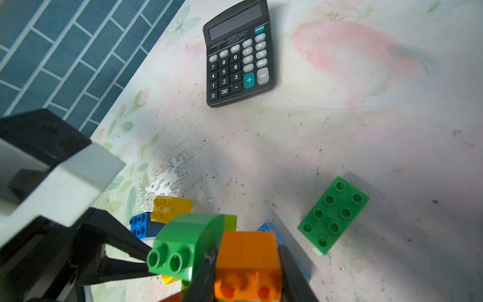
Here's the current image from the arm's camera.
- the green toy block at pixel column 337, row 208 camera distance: 16 centimeters.
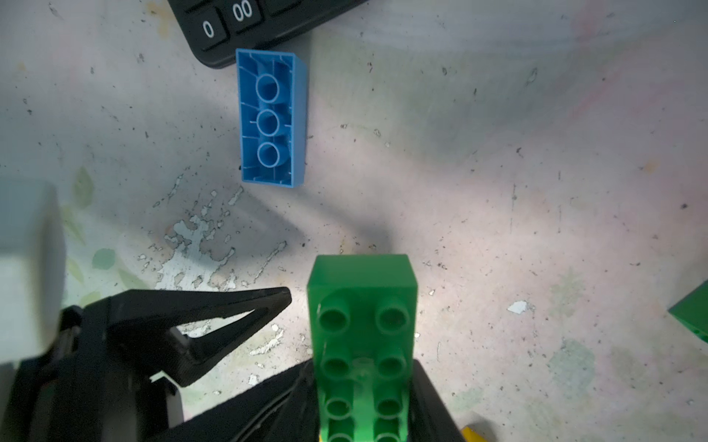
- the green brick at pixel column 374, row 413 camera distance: 8 centimeters.
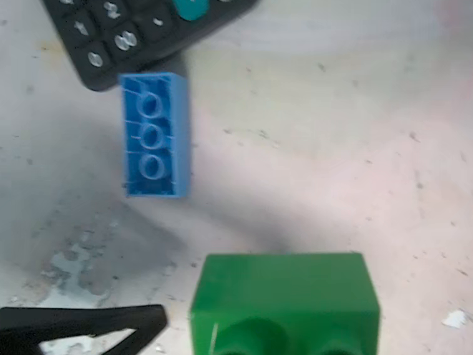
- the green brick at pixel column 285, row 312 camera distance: 7 centimeters.
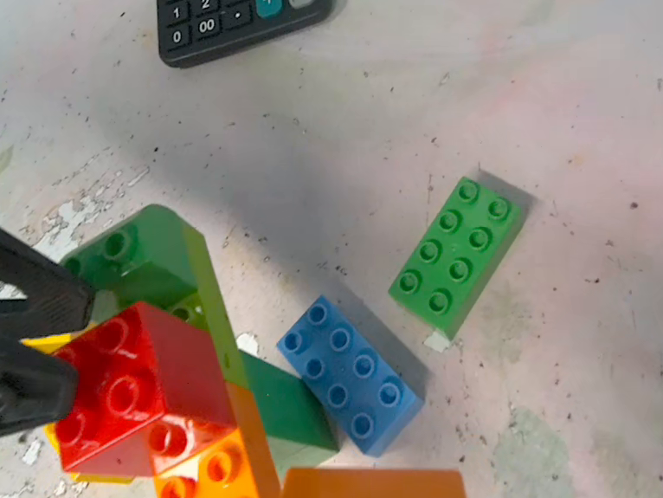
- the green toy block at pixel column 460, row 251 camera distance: 27 centimeters.
